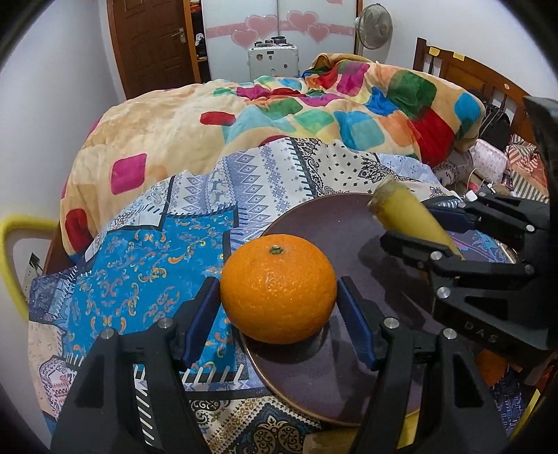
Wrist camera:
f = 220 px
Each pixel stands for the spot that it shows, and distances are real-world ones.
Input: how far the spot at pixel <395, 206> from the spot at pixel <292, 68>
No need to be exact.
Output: 1575 millimetres
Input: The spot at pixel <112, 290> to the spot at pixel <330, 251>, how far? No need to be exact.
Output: 214 millimetres
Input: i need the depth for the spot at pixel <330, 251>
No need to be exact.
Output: 175 millimetres
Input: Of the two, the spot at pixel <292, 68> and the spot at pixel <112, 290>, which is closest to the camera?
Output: The spot at pixel <112, 290>
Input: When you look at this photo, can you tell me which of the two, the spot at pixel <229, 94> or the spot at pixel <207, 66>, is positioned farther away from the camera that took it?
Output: The spot at pixel <207, 66>
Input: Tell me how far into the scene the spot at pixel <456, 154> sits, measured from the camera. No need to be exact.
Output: 491 millimetres
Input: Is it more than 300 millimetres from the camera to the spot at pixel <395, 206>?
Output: Nope
